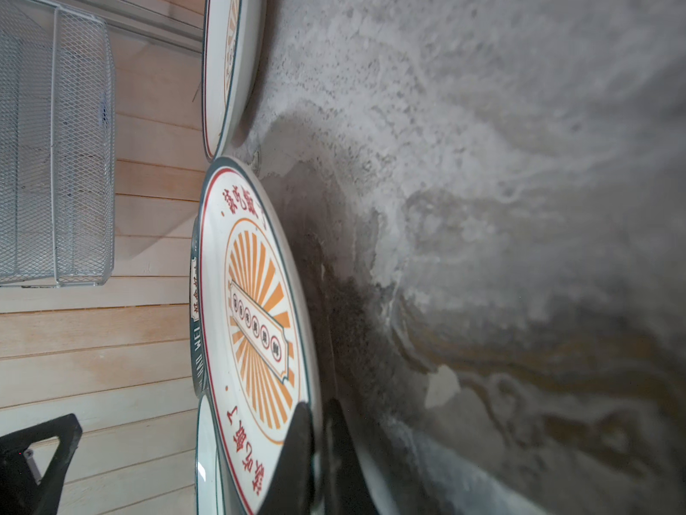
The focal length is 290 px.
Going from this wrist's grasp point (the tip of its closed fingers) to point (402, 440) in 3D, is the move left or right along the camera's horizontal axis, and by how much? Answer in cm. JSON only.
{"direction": "right", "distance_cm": 2.7}

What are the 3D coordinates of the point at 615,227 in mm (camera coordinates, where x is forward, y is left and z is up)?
(46, -39, 4)

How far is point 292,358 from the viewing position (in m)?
0.117

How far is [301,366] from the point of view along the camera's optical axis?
0.268 ft

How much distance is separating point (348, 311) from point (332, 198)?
0.135ft

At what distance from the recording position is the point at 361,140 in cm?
9.7

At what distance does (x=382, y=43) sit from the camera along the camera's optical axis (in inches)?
3.48

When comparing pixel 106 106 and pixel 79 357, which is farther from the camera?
pixel 79 357

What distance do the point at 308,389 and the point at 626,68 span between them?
0.086 metres

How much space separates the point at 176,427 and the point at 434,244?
0.655 m

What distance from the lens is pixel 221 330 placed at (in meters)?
0.208

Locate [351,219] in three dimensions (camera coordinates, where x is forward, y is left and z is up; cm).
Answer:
(10.2, -0.2, 1.3)

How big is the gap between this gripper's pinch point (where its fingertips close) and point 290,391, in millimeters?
31

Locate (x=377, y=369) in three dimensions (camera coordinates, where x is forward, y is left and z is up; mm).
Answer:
(90, -10, -32)

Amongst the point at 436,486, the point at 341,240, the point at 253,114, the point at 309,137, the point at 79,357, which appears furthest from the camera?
the point at 79,357

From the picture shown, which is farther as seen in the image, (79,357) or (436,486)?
(79,357)

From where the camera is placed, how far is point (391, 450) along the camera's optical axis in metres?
0.085

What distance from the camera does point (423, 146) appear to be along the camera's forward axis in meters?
0.075

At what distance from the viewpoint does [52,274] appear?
348 millimetres

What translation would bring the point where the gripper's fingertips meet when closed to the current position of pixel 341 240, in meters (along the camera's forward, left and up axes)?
(0.012, -0.010, 0.055)

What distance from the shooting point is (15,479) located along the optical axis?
169 millimetres

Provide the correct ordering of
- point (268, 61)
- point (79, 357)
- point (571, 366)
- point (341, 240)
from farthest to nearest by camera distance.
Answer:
point (79, 357)
point (268, 61)
point (341, 240)
point (571, 366)

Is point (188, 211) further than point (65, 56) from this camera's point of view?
Yes

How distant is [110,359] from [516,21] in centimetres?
63.6

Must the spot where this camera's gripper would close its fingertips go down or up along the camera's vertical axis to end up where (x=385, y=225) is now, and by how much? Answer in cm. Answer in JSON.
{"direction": "up", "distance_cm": 5.8}

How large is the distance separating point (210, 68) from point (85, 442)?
597 millimetres

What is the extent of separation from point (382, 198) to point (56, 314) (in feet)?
1.942
